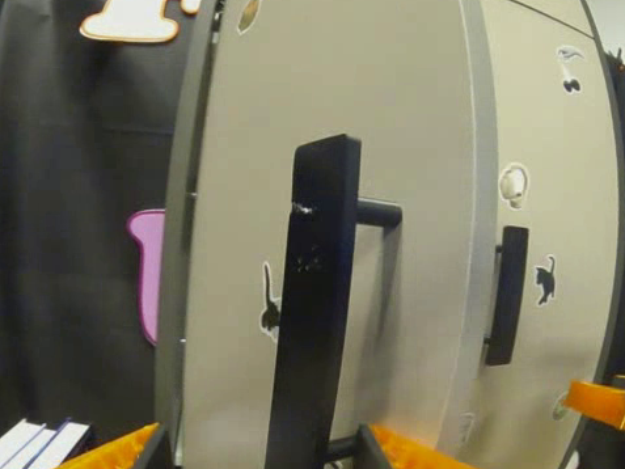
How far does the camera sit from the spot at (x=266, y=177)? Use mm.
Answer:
About 242 mm
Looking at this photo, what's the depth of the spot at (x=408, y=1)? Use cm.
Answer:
About 15.4 cm
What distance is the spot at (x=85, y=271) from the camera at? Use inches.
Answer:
About 24.3 in
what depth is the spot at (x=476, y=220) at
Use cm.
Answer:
About 12.7 cm
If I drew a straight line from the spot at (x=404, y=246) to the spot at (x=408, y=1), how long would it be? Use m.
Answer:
About 0.120 m
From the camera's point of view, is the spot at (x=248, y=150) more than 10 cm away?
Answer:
Yes
